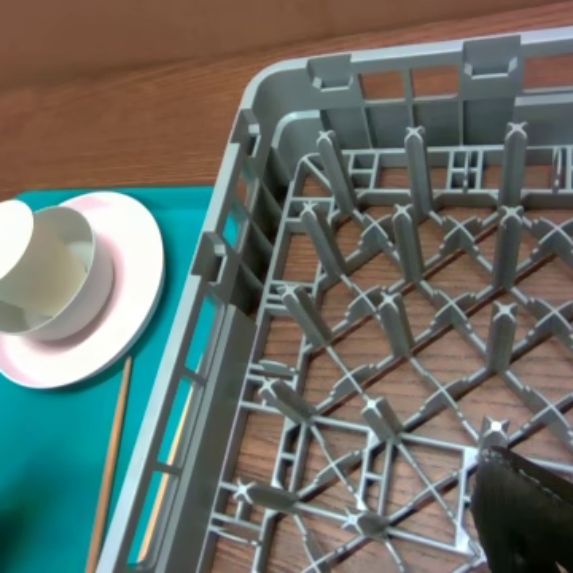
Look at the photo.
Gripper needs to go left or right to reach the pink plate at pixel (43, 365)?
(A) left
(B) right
(A)
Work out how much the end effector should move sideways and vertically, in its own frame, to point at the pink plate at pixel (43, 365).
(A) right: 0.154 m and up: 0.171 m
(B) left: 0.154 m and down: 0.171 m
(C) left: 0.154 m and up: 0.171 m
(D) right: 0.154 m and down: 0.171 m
(B)
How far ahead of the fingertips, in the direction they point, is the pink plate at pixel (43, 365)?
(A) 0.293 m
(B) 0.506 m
(A)
